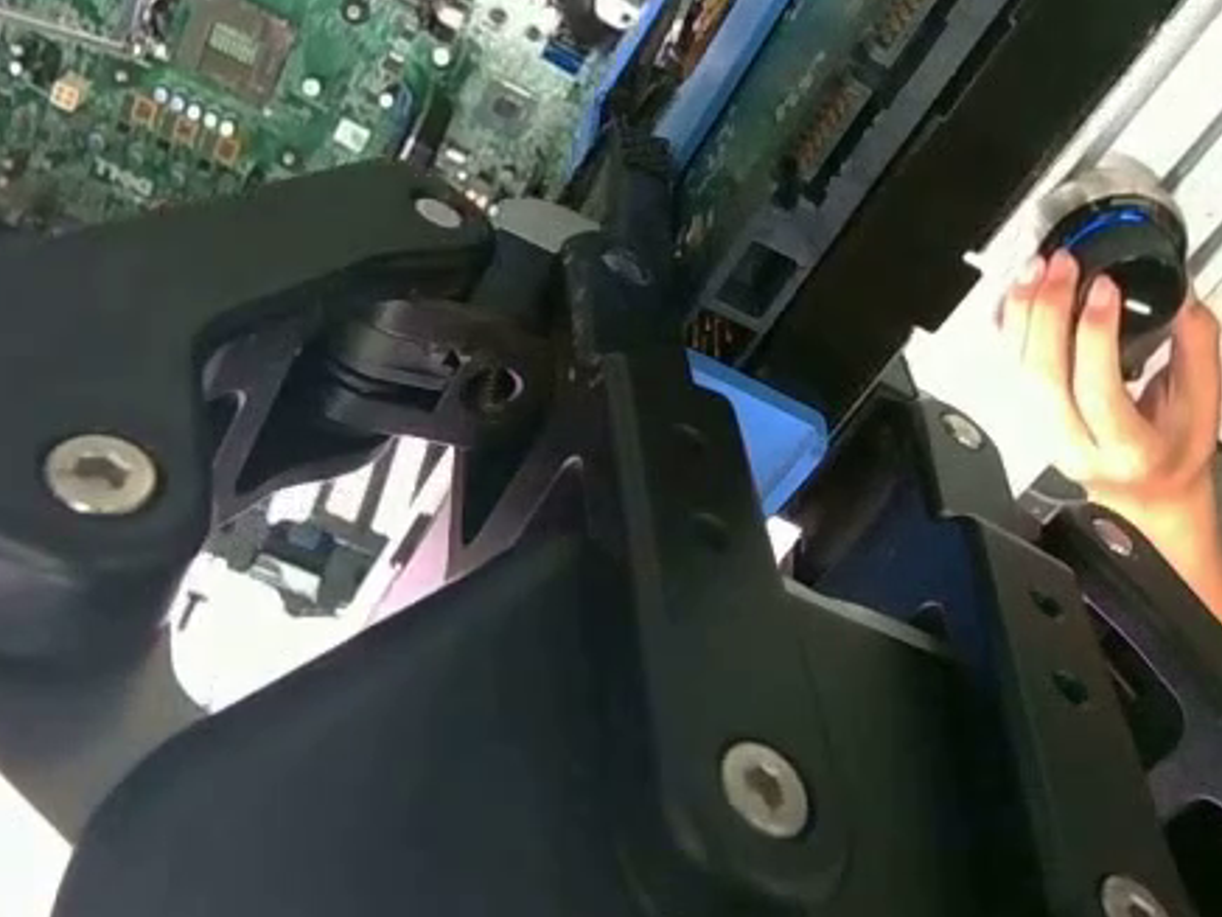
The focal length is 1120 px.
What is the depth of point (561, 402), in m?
0.102
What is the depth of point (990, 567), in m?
0.094
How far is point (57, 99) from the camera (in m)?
0.455
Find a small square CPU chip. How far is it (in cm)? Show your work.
Position in the image: (234, 43)
Edge pixels: (188, 20), (281, 66)
Apparent size = √((281 - 188)² + (66 - 20)²) = 104 px
True size ≈ 4.0 cm
Distance from the camera = focal length × true size / apparent size = 1120 × 4.0 / 104 = 43.1 cm
